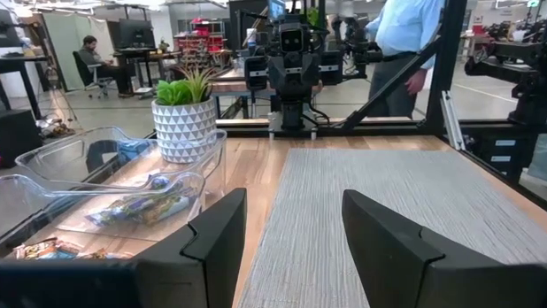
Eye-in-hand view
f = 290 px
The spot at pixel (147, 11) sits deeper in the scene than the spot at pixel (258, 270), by 4236 mm.
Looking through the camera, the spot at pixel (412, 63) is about 727 mm away.
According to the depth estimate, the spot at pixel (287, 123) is 756 mm from the camera.
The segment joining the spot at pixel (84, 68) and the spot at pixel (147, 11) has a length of 1357 mm.
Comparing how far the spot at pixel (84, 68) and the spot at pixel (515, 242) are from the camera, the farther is the spot at pixel (84, 68).
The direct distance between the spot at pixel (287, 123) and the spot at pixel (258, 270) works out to 487 mm.
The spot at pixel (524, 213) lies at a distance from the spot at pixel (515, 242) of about 80 mm.
